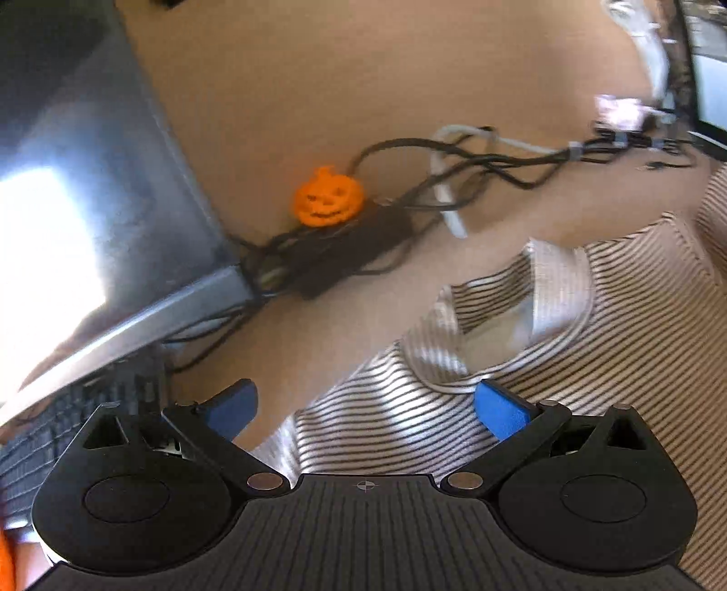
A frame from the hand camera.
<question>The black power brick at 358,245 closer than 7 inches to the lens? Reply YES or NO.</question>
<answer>NO</answer>
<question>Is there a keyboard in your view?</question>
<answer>Yes, part of a black keyboard is visible at the left.</answer>
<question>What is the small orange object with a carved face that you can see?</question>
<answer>It is a small jack-o'-lantern pumpkin decoration.</answer>
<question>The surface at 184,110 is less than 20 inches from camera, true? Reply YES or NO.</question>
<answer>YES</answer>
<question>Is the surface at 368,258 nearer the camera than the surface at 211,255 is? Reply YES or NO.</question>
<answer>NO</answer>
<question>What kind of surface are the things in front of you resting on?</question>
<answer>A tan desk or tabletop</answer>
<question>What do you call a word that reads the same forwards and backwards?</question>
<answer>It is called a palindrome.</answer>
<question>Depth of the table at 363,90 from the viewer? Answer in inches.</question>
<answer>10.1 inches</answer>
